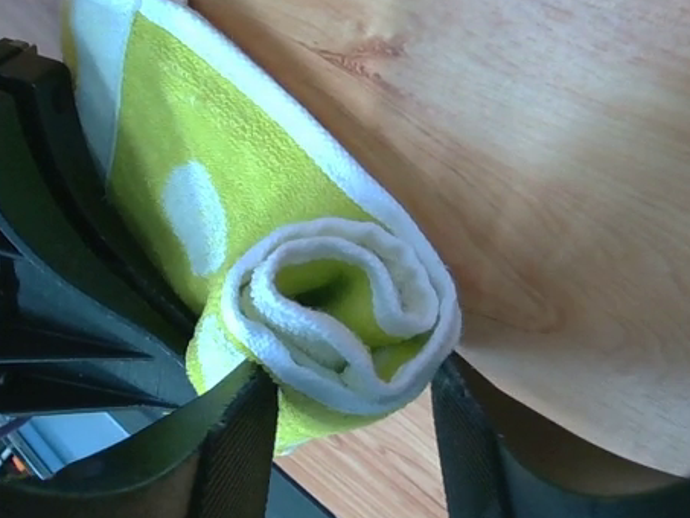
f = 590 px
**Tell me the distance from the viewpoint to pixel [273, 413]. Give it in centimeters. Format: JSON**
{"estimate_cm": 13.7}

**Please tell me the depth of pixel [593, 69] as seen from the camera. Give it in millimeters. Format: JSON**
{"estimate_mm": 96}

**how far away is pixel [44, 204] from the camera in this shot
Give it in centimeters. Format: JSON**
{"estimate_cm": 16.0}

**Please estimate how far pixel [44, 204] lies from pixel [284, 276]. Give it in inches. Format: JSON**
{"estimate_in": 3.0}

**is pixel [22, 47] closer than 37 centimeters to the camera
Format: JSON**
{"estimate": true}

